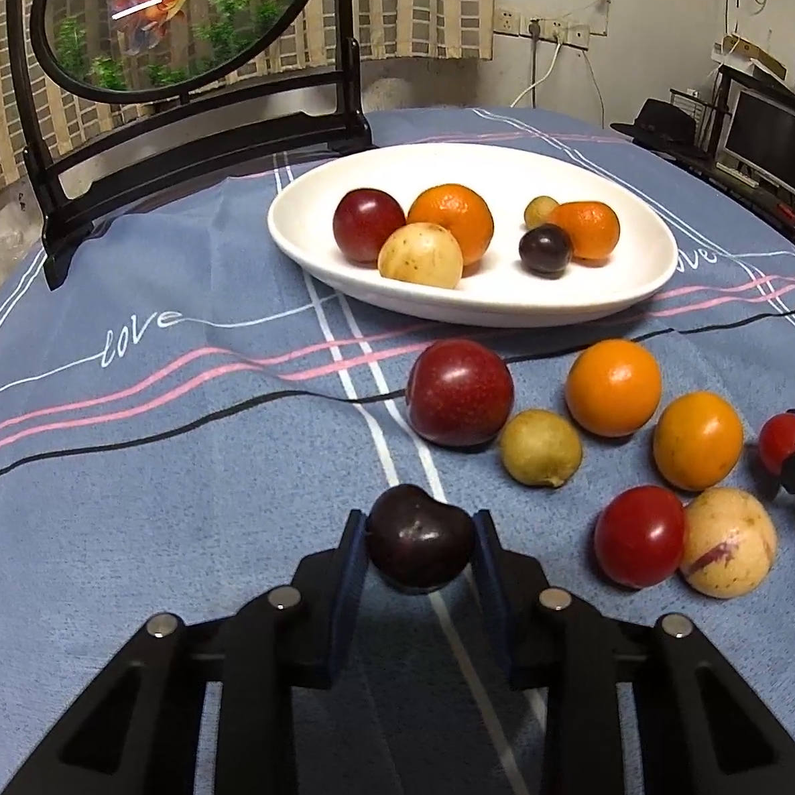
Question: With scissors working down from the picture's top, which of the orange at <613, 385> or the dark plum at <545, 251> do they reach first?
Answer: the dark plum

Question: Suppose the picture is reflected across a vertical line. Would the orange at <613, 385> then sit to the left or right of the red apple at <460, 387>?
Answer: left

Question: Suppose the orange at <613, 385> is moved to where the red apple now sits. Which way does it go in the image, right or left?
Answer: left

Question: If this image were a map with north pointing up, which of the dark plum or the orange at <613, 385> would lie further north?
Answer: the dark plum

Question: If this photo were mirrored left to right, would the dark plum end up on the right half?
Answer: no

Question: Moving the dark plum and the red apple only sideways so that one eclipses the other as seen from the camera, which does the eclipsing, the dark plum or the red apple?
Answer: the red apple

